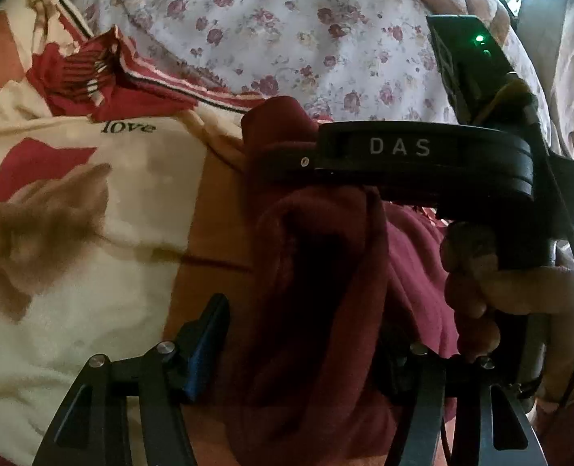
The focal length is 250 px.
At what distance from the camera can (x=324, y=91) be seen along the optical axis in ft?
0.896

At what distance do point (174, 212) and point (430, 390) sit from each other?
153 millimetres

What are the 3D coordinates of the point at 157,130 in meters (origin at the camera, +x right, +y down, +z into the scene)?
(-0.110, -0.088, 0.179)

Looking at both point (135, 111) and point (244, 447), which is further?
point (135, 111)

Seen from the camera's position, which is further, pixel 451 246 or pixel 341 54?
pixel 341 54

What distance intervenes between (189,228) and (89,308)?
0.247 feet

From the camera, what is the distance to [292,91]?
0.872 ft

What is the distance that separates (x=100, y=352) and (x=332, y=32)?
1.228 ft

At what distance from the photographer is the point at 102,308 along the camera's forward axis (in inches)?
3.39

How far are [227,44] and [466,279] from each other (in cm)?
31.0

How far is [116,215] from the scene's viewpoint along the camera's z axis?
11.2cm

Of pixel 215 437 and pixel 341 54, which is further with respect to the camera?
pixel 341 54

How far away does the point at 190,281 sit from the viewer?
12.1 cm

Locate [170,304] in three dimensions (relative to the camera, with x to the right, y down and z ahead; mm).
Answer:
(-57, 35, 108)

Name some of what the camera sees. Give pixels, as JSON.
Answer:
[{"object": "dark red garment", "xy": [318, 283]}]

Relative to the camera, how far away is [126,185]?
0.128 meters

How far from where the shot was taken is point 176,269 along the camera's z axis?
0.396 ft

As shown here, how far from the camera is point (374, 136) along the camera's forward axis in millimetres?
74
